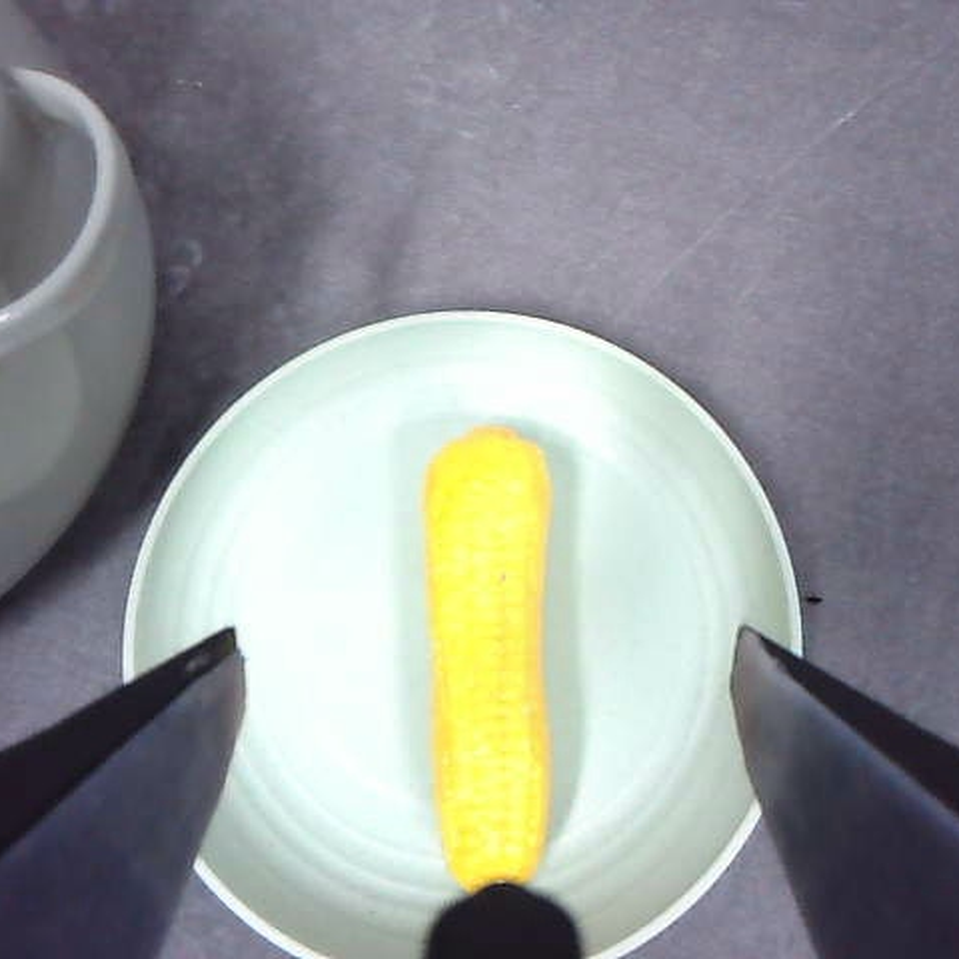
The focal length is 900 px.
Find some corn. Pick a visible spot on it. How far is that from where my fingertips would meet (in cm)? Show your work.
Where the fingertips would meet: at (488, 650), depth ~ 13.4 cm
Corn: at (488, 478), depth ~ 26.8 cm
Ahead = object depth - fingertip depth = 26.8 - 13.4 = 13.4 cm
Right of the fingertips ~ 0.0 cm
Down from the fingertips ~ -2.5 cm
Distance = sqrt(ahead**2 + right**2 + down**2) = sqrt(13.4**2 + 0.0**2 + (-2.5)**2) = 13.6 cm
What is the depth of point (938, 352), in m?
0.316
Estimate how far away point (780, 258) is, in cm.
32.9
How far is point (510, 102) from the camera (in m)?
0.354
